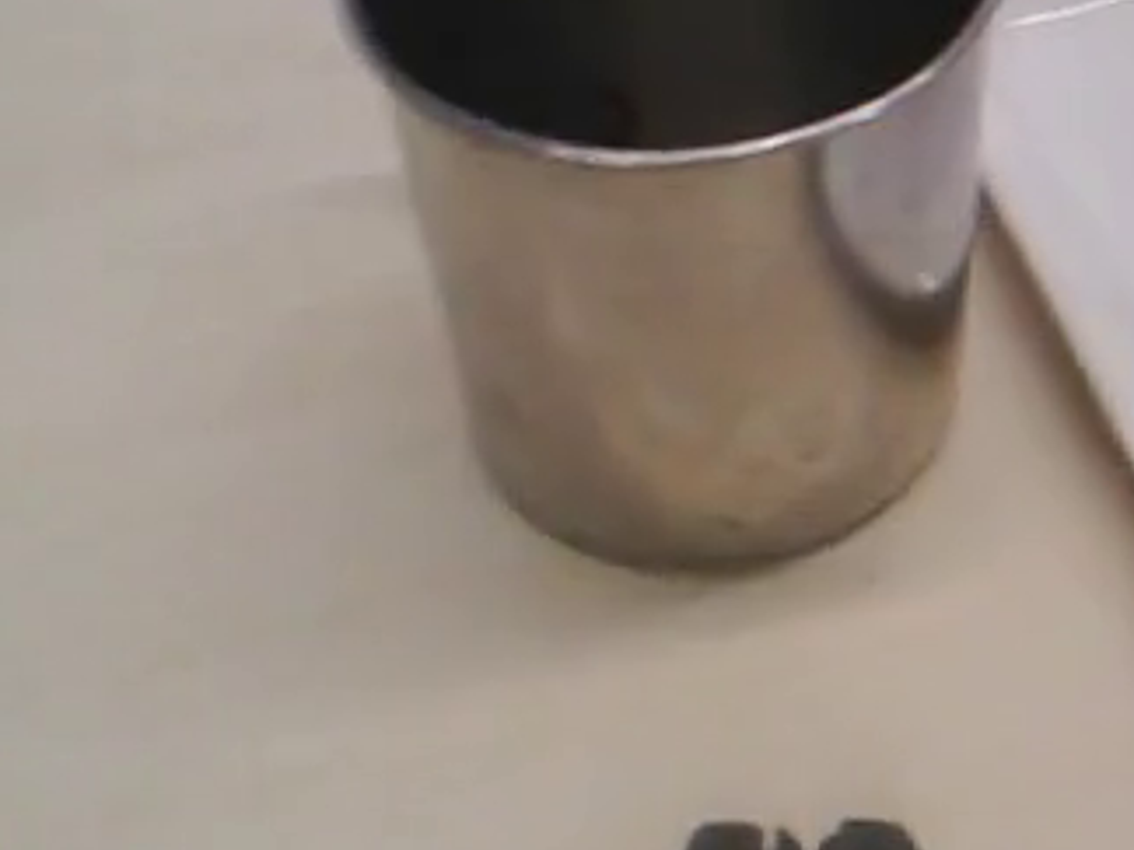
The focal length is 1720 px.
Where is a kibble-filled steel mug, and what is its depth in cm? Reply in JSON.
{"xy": [677, 36], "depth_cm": 25.7}
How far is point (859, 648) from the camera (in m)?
0.239
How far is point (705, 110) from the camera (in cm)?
26.4
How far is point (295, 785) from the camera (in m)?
0.229
